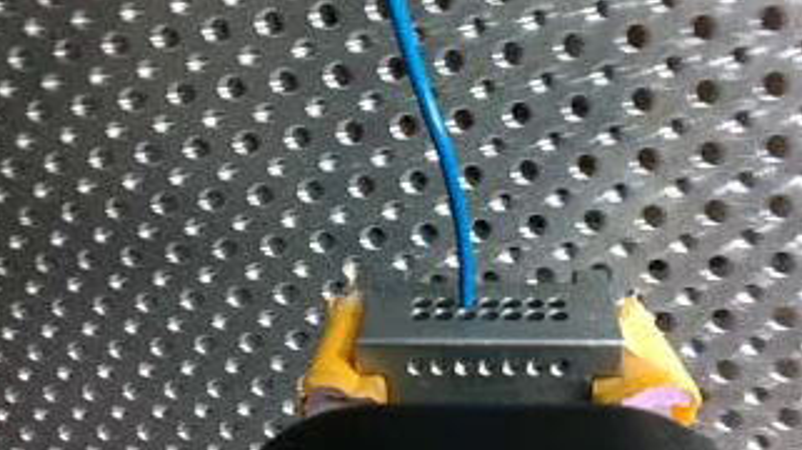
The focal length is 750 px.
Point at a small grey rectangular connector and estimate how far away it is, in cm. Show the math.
Position in the image: (523, 348)
Endpoints: (358, 341), (623, 341)
Apparent size = 623 - 358 = 265 px
Actual size ~ 4.3 cm
Depth = focal length * actual size / apparent size = 750 * 4.3 / 265 = 12.2 cm
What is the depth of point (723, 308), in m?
0.26
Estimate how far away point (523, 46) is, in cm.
24.5
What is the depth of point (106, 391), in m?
0.32
